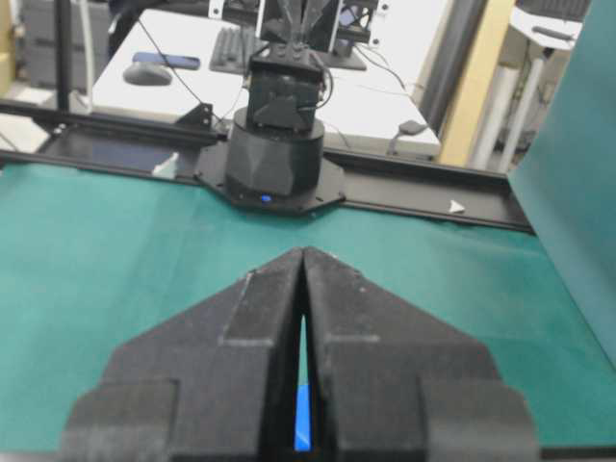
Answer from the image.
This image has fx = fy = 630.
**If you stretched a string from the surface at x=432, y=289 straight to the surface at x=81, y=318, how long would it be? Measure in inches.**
It comes to 14.2 inches.

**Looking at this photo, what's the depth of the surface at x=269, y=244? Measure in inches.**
Close to 27.3 inches.

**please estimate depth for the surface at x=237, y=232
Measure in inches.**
Looks like 27.7 inches.

